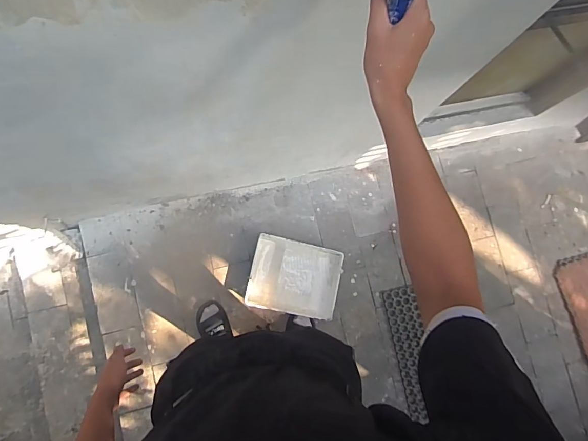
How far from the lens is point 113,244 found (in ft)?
5.067

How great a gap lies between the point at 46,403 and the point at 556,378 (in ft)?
7.240

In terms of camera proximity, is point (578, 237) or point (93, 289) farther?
point (578, 237)

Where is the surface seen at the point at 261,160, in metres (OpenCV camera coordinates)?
(-0.135, -0.249, 1.611)

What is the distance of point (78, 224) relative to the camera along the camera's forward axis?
1529 mm

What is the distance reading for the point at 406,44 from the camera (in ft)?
1.469

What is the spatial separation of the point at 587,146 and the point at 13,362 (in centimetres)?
283.3

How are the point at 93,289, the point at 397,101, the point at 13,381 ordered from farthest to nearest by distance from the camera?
the point at 13,381 → the point at 93,289 → the point at 397,101

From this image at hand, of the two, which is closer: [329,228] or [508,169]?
[329,228]

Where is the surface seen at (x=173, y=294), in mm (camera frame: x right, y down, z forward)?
(-482, 297, 1529)

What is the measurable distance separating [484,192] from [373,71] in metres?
1.552

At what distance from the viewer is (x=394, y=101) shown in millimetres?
467

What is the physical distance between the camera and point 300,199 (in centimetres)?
162.9

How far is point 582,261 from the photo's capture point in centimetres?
183.3

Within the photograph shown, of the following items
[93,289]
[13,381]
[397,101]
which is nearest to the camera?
[397,101]

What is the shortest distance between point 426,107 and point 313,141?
1.893ft

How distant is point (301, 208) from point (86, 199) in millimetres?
867

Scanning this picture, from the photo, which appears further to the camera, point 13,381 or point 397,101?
point 13,381

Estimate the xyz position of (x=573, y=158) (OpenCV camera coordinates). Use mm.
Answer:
(1336, -296, 1884)

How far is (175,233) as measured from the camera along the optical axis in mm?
1574

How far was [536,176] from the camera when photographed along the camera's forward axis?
185.4 centimetres

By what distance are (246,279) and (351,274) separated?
44.5 cm

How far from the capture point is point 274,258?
61.29 inches
